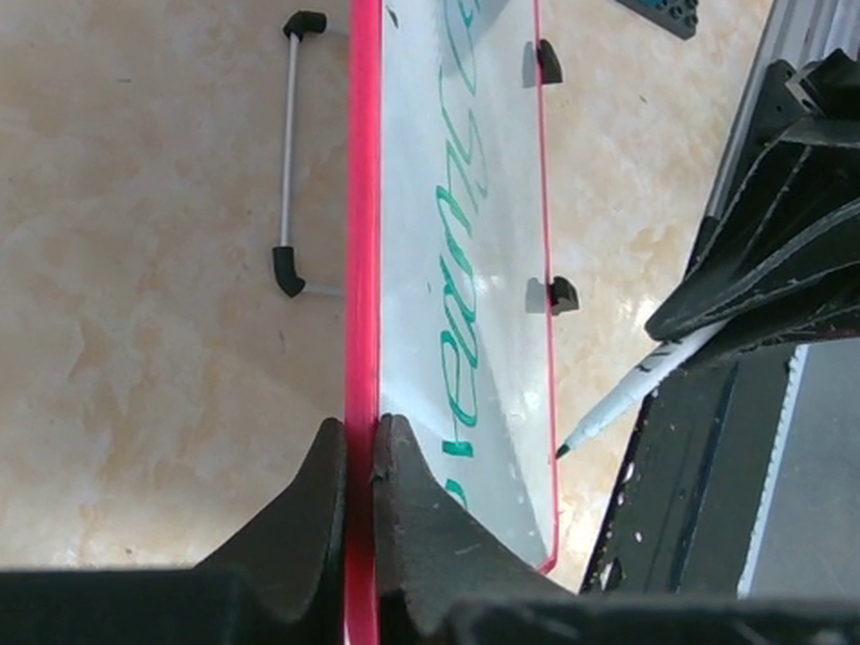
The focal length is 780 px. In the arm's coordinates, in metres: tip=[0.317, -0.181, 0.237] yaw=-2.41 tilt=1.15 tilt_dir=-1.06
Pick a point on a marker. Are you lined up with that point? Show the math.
Marker: at (675, 352)
Going straight down, the gripper lands at: (144, 480)
Offset right in the image ≈ 0.149 m
Offset up in the image ≈ 0.042 m
Image right, in the arm's axes = (cos(yaw), sin(yaw)) = (cos(-2.41), sin(-2.41)) = (-0.744, -0.668)
Image up, in the arm's axes = (-sin(yaw), cos(yaw)) = (0.668, -0.744)
Move = offset right * image right + offset up * image up = 0.149 * (-0.744, -0.668) + 0.042 * (0.668, -0.744) = (-0.083, -0.131) m
New position = tip + move = (0.317, -0.181) + (-0.083, -0.131) = (0.234, -0.312) m
Length of the move = sqrt((-0.083)^2 + (-0.131)^2) = 0.155 m
Lined up (within 0.02 m)? 0.155 >= 0.02, so no
